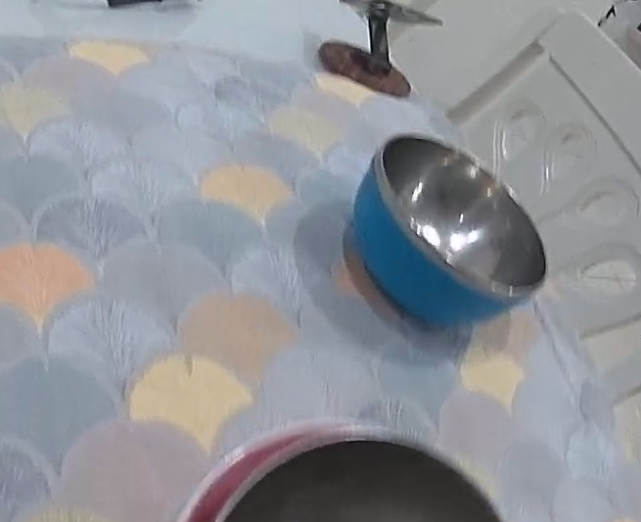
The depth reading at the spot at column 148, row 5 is 49.2 cm.
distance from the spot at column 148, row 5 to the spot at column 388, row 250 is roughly 33.9 cm
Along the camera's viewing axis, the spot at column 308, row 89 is 46.8 cm out.
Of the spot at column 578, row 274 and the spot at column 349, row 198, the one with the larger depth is the spot at column 578, row 274.
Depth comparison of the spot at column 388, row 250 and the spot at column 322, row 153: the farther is the spot at column 322, row 153.
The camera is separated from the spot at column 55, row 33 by 41.0 cm.
